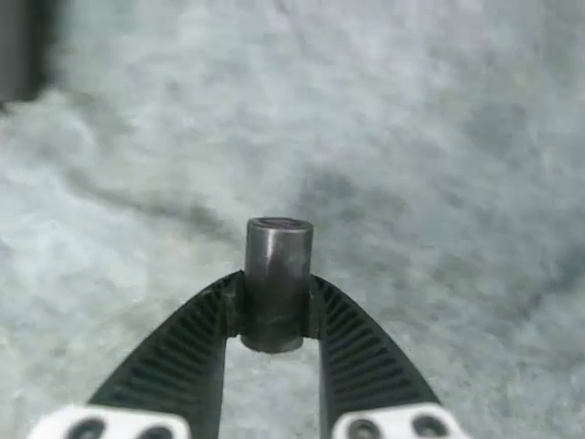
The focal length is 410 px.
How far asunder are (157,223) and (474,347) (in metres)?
0.120

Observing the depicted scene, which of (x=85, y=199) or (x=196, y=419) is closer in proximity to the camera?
(x=196, y=419)

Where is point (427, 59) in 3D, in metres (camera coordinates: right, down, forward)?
(0.040, -0.051, 0.131)

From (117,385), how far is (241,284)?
0.042 m

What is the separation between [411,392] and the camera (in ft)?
0.273

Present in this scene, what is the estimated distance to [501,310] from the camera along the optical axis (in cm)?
14.6

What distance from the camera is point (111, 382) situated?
0.271ft

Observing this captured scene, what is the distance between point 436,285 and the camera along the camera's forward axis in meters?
0.145

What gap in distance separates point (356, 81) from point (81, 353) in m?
0.134

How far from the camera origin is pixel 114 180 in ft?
0.447

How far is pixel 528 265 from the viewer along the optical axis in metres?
0.144

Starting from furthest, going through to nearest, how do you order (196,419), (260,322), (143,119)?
(143,119)
(260,322)
(196,419)

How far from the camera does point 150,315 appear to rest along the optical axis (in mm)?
145

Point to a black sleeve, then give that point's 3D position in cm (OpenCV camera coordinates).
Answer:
[279,262], at (-0.6, 1.1, 10.9)

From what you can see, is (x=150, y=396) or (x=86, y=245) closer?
(x=150, y=396)

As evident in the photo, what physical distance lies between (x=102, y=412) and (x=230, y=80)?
9.8 centimetres

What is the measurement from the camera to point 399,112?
0.134 m

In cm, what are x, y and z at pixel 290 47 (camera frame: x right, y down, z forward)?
(-0.3, -5.4, 13.0)
